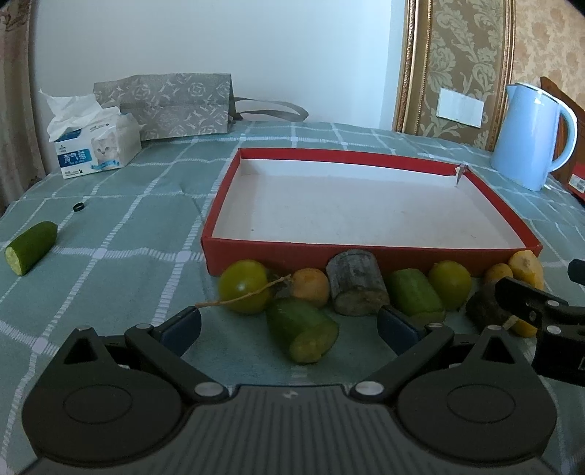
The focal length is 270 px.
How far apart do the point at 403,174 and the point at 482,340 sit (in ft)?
1.036

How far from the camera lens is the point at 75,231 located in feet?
0.745

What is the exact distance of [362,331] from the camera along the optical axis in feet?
0.527

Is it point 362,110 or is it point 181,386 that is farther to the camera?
point 362,110

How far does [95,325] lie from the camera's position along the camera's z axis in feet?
0.479

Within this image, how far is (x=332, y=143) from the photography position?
0.460 metres

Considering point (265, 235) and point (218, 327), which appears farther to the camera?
point (265, 235)

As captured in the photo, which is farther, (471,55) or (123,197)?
(471,55)

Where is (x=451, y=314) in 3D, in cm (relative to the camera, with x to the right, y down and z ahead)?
(11.6, 5.1, 16.8)

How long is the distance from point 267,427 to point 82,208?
1.106 feet

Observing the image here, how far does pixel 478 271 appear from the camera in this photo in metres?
0.189

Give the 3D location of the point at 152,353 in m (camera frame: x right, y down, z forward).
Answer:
(-0.043, 0.034, 0.073)

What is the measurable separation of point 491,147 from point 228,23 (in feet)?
2.930

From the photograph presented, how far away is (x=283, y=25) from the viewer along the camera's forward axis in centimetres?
57.2

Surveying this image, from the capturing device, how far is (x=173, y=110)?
429 millimetres

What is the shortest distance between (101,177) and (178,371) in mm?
391

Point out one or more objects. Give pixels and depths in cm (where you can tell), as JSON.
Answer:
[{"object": "patterned paper bag", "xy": [171, 106], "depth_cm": 42.6}, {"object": "small orange fruit", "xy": [311, 287], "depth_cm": 16.0}, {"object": "red box", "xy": [292, 204], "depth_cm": 27.5}, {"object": "round green fruit", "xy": [245, 287], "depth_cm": 15.1}, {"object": "small black ring", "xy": [78, 207]}, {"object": "counter", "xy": [121, 277], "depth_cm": 18.4}]

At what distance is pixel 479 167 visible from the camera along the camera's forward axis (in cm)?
47.1
